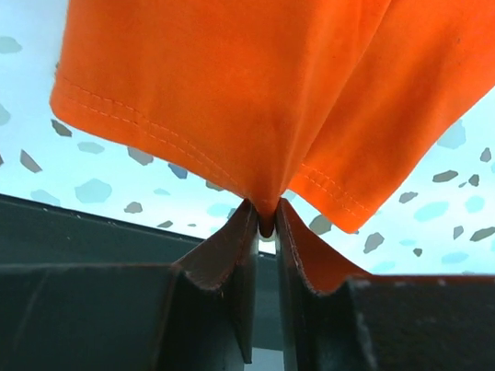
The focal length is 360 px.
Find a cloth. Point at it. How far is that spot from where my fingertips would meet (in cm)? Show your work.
Where the fingertips would meet: at (266, 206), depth ≈ 14.9 cm
Cloth: at (271, 64), depth ≈ 13.3 cm
Ahead = object depth - fingertip depth = 13.3 - 14.9 = -1.6 cm
Right of the fingertips ≈ 0.2 cm
Down from the fingertips ≈ -5.4 cm
Straight-line distance = sqrt(ahead^2 + right^2 + down^2) = sqrt((-1.6)^2 + 0.2^2 + (-5.4)^2) = 5.6 cm
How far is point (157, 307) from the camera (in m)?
0.034
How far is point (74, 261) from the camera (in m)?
0.217
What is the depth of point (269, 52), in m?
0.131
